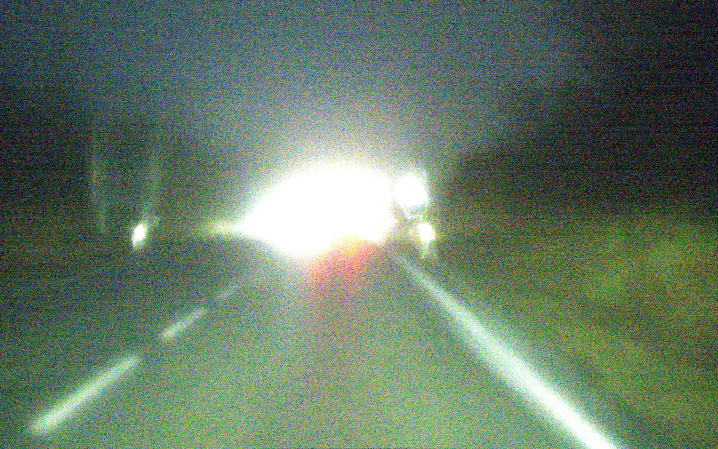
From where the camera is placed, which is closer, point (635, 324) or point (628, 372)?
point (628, 372)

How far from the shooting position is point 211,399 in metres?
9.99

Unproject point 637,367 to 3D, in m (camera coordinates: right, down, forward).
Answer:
(2.75, 1.44, 12.56)

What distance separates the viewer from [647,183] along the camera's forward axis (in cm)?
3106

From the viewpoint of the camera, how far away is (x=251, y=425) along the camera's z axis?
8.84 metres

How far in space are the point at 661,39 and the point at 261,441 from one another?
22.6 meters

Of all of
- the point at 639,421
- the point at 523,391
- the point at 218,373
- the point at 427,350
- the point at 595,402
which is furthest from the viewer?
the point at 427,350

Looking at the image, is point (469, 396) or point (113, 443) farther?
point (469, 396)

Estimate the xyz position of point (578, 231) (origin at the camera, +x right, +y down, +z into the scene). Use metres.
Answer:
(6.41, 0.32, 37.02)

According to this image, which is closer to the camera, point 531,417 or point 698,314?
point 531,417

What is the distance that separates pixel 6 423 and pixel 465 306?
11.7 metres

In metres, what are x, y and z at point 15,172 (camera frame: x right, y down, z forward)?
(-11.32, -1.56, 42.58)

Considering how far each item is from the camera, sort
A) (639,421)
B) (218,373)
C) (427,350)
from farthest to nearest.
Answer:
1. (427,350)
2. (218,373)
3. (639,421)

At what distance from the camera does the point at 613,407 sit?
10085 millimetres

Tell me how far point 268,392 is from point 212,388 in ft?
1.65

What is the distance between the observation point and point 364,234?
165ft

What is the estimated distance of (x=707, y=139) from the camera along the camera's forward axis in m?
29.0

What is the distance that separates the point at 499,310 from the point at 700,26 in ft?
38.7

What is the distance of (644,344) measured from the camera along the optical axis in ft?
50.3

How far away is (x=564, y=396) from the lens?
1034 cm

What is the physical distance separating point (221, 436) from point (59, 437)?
1.08 meters

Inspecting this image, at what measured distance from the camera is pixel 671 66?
29.2m

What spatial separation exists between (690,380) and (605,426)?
3.40 m
